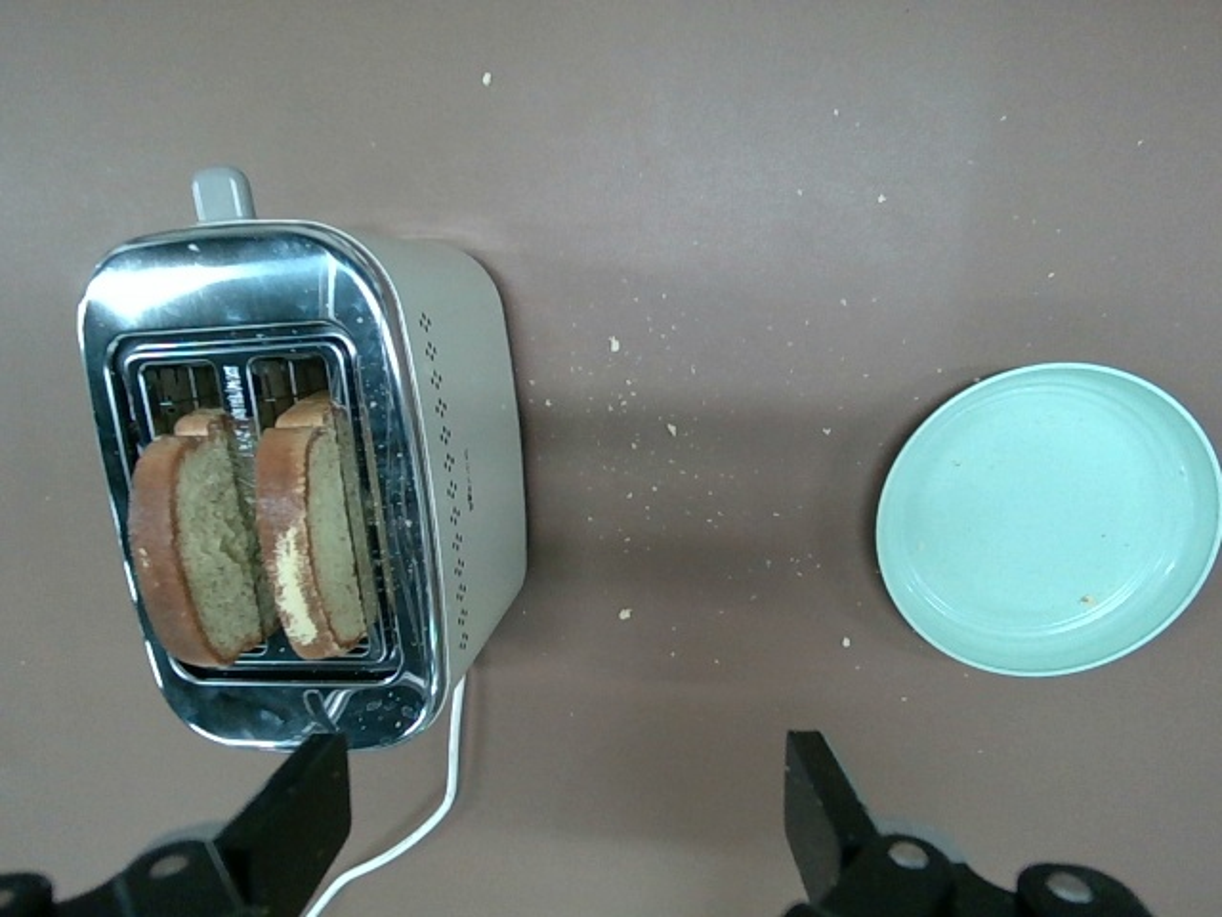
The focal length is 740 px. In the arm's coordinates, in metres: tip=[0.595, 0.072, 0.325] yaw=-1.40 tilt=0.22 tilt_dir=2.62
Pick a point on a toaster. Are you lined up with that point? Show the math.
Toaster: at (235, 314)
Where the gripper would land: (673, 432)
Error right in the picture ≈ -0.169 m
Error up in the picture ≈ 0.088 m
Picture right, in the arm's axes = (cos(yaw), sin(yaw)) = (cos(-1.40), sin(-1.40)) = (0.170, -0.985)
Picture up, in the arm's axes = (-sin(yaw), cos(yaw)) = (0.985, 0.170)
Move = error right × picture right + error up × picture up = -0.169 × (0.170, -0.985) + 0.088 × (0.985, 0.170) = (0.058, 0.181) m
New position = tip + move = (0.595, 0.072) + (0.058, 0.181) = (0.653, 0.253) m
Length of the move = √(0.058² + 0.181²) = 0.190 m
Lined up (within 0.02 m)? 0.190 ≥ 0.02, so no
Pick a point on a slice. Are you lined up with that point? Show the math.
Slice: at (188, 514)
Where the gripper would land: (673, 432)
Error right in the picture ≈ -0.177 m
Error up in the picture ≈ 0.012 m (as if seen from straight overhead; perspective puts the point's pixel below the landing spot)
Picture right, in the arm's axes = (cos(yaw), sin(yaw)) = (cos(-1.40), sin(-1.40)) = (0.170, -0.985)
Picture up, in the arm's axes = (-sin(yaw), cos(yaw)) = (0.985, 0.170)
Move = error right × picture right + error up × picture up = -0.177 × (0.170, -0.985) + 0.012 × (0.985, 0.170) = (-0.018, 0.176) m
New position = tip + move = (0.595, 0.072) + (-0.018, 0.176) = (0.577, 0.248) m
Length of the move = √((-0.018)² + 0.176²) = 0.177 m
Lined up (within 0.02 m)? 0.177 ≥ 0.02, so no
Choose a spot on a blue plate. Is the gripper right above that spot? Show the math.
Blue plate: at (1051, 507)
Where the gripper would land: (673, 432)
Error right in the picture ≈ 0.236 m
Error up in the picture ≈ -0.045 m
Picture right, in the arm's axes = (cos(yaw), sin(yaw)) = (cos(-1.40), sin(-1.40)) = (0.170, -0.985)
Picture up, in the arm's axes = (-sin(yaw), cos(yaw)) = (0.985, 0.170)
Move = error right × picture right + error up × picture up = 0.236 × (0.170, -0.985) + (-0.045) × (0.985, 0.170) = (-0.004, -0.240) m
New position = tip + move = (0.595, 0.072) + (-0.004, -0.240) = (0.591, -0.168) m
Length of the move = √((-0.004)² + (-0.240)²) = 0.240 m
Lined up (within 0.02 m)? 0.240 ≥ 0.02, so no
